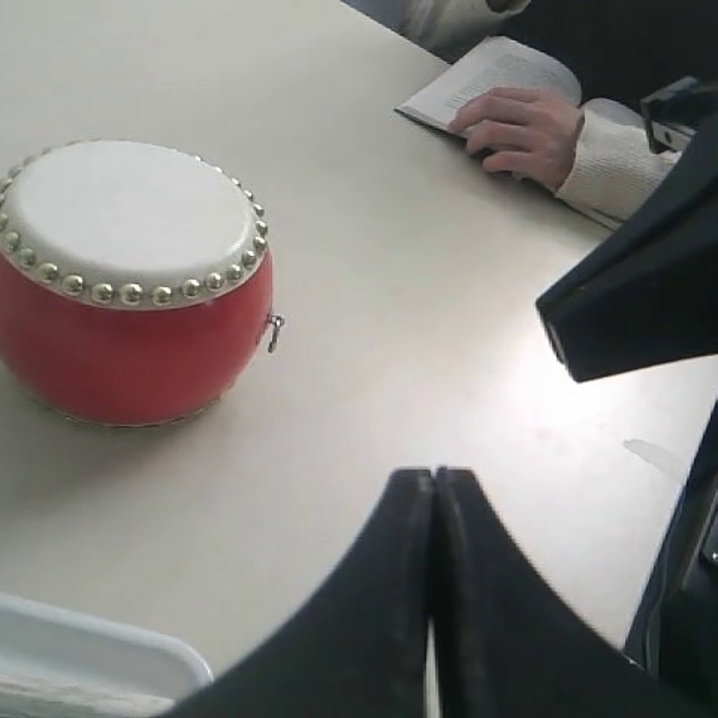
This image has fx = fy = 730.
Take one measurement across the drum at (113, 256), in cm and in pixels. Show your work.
True span ~ 14.0 cm
Endpoints: (97, 141), (138, 425)
Span in the image = sqrt((138 - 97)**2 + (425 - 141)**2) = 287 px
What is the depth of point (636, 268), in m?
0.206
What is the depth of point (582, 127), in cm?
66.9
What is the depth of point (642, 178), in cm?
64.8
